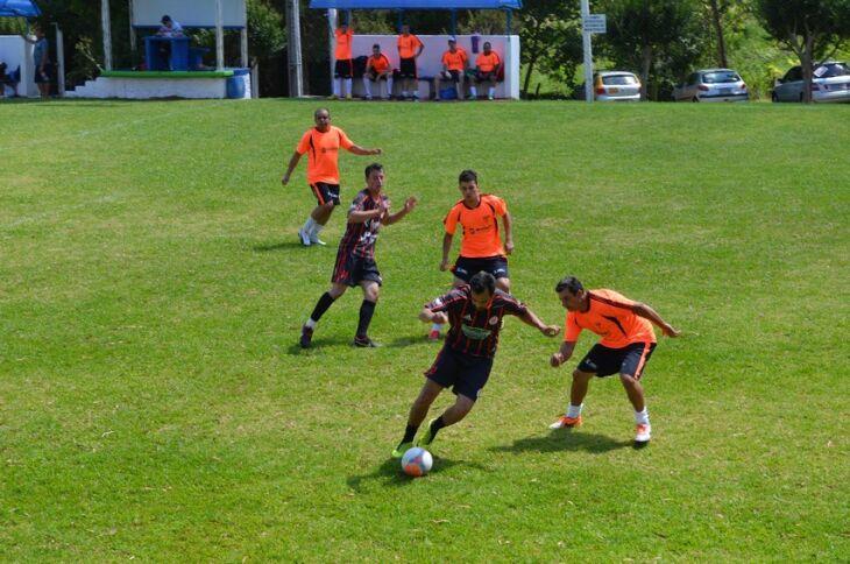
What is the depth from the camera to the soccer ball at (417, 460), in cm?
1010.9
